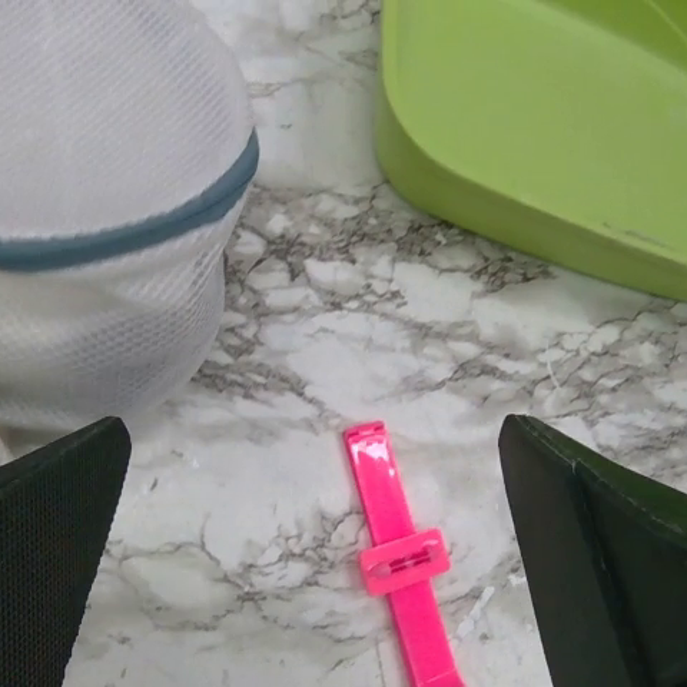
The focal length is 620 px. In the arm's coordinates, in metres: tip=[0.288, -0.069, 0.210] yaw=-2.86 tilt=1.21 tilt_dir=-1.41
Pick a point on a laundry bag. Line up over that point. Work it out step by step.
Laundry bag: pixel (25, 186)
Where the gripper would land: (212, 499)
Offset right in the image ≈ -0.087 m
Offset up in the image ≈ 0.098 m
Image right, in the arm's axes = (cos(yaw), sin(yaw)) = (cos(-2.86), sin(-2.86)) = (-0.961, -0.278)
Image up, in the arm's axes = (-sin(yaw), cos(yaw)) = (0.278, -0.961)
Move = offset right × image right + offset up × image up = -0.087 × (-0.961, -0.278) + 0.098 × (0.278, -0.961) = (0.111, -0.070) m
Goal = tip + move = (0.288, -0.069) + (0.111, -0.070) = (0.399, -0.139) m
Length of the move = √(0.111² + (-0.070)²) = 0.131 m
Lined up before the move (within 0.02 m)? 0.131 ≥ 0.02, so no
